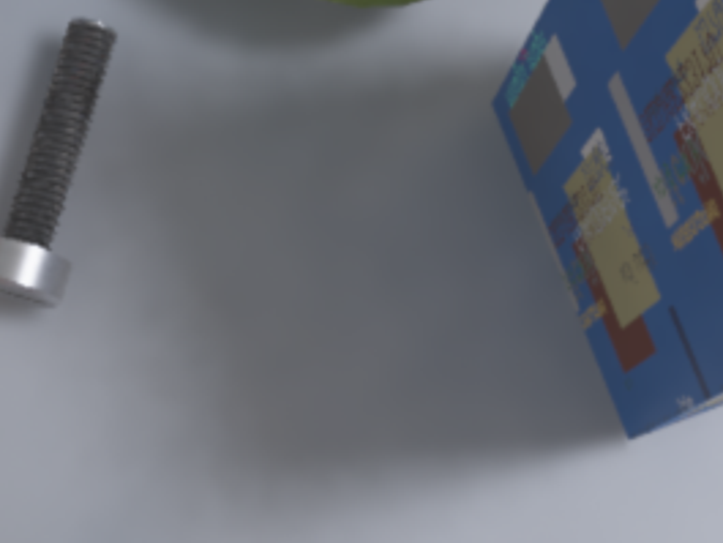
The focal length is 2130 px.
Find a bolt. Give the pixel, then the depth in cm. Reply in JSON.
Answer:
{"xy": [47, 178], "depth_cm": 47.0}

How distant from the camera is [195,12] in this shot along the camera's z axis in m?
0.50

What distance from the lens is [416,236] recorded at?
0.49 meters

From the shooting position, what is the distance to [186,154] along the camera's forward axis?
1.606ft

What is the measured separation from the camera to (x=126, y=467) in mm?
475

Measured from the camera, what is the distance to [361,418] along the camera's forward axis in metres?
0.48
